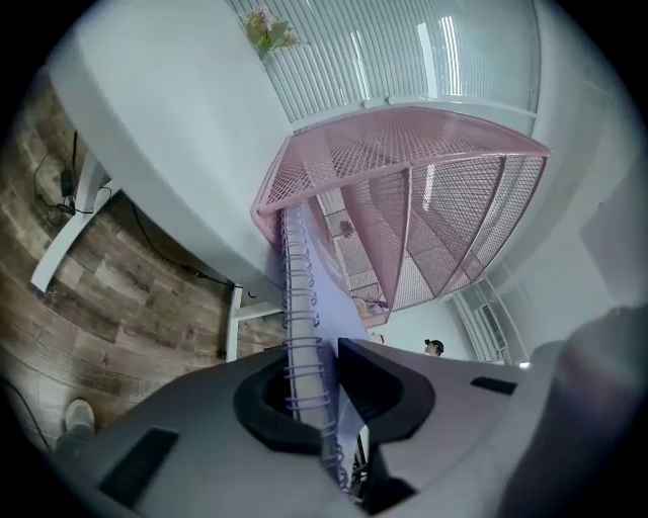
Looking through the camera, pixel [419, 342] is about 102.5 inches away.
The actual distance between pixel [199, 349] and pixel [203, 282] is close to 15.0 inches.
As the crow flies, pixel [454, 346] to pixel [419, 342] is 31.2 inches.
